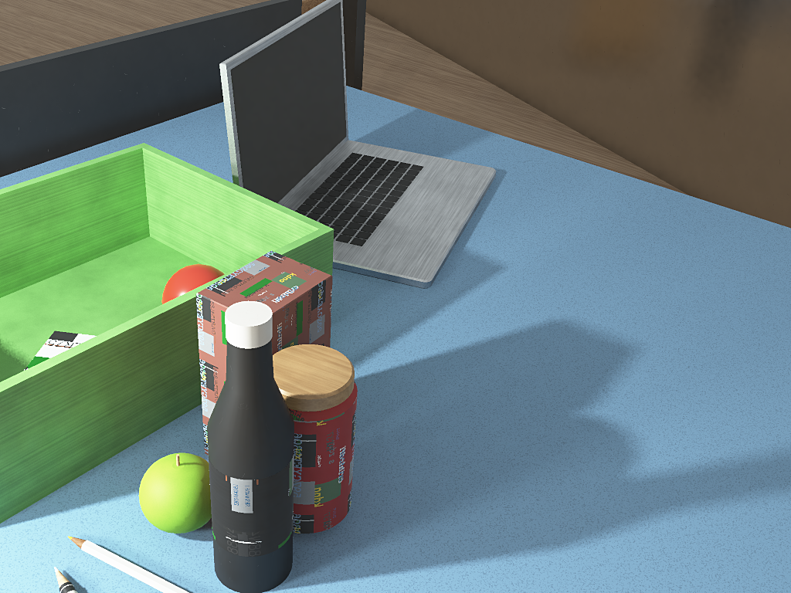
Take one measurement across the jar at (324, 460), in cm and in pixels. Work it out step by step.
Real size ≈ 14.9 cm
Edges: (310, 345), (333, 525)
Size in the image = √((333 - 310)² + (525 - 345)²) = 181 px
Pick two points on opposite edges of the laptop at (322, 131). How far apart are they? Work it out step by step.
Real size ≈ 34.2 cm
Edges: (247, 47), (443, 264)
Size in the image = √((443 - 247)² + (264 - 47)²) = 292 px
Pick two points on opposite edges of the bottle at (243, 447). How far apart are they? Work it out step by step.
Real size ≈ 5.8 cm
Edges: (208, 447), (293, 447)
Size in the image = 293 - 208 = 85 px
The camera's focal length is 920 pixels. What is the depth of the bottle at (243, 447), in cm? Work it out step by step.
Distance = focal length × real size / size in the image = 920 × 5.8 / 85 = 62.8 cm
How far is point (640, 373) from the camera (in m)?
0.962
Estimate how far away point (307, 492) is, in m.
0.711
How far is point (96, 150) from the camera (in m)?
1.344
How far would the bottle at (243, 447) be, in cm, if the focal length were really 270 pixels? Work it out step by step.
Distance = focal length × real size / size in the image = 270 × 5.8 / 85 = 18.4 cm
